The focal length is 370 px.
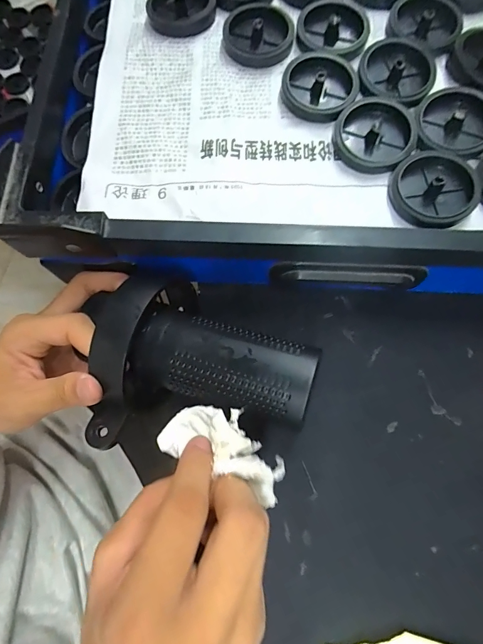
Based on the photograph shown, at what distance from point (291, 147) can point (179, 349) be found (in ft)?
0.527

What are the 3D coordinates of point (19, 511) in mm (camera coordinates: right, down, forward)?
(-196, 167, 327)

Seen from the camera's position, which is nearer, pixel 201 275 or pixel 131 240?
pixel 131 240

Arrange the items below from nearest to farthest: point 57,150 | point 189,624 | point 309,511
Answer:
point 189,624
point 309,511
point 57,150

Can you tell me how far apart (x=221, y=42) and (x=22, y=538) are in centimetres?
43.6

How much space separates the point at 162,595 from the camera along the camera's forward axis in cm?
13.1

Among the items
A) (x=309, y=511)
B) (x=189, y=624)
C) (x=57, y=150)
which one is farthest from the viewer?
(x=57, y=150)

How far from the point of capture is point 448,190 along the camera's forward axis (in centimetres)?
24.1

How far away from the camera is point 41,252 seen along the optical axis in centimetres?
24.3

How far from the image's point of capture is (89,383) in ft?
0.723

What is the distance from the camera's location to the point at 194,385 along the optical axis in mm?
229

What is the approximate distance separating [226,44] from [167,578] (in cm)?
34.2

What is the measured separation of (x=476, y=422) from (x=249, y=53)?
0.319 metres

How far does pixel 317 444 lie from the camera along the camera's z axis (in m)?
0.258

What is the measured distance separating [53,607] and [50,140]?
0.374 meters

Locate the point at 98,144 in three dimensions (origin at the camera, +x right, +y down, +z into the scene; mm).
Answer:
(-104, -129, 269)

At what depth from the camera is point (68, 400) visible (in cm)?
22.7

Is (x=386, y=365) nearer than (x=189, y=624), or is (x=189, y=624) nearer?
(x=189, y=624)

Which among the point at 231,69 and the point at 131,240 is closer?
the point at 131,240

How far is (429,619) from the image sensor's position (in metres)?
0.226

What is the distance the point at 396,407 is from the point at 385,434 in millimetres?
21

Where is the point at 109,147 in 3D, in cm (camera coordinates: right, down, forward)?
(-9.5, -12.6, 26.6)

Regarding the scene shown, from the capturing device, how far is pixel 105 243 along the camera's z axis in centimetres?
22.8
